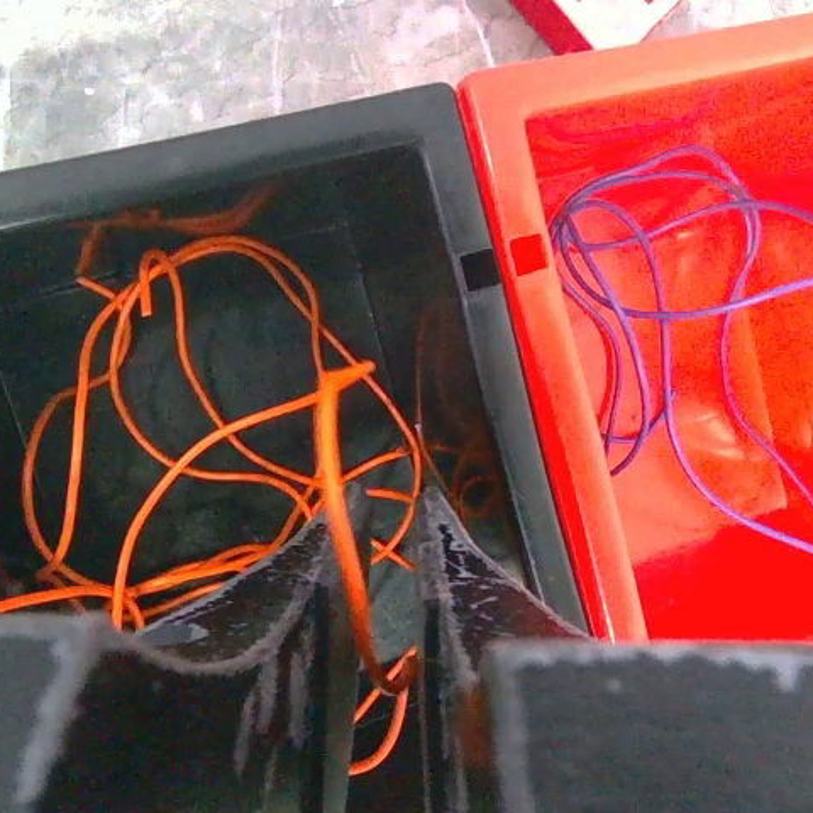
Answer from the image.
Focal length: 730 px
### Picture the camera frozen in place: which way must the black bin near 129,161 move to reach the horizontal centre of the image?
right

### Advancing 6.1 cm: do the gripper fingertips pass the black bin near 129,161? Yes or no?
yes

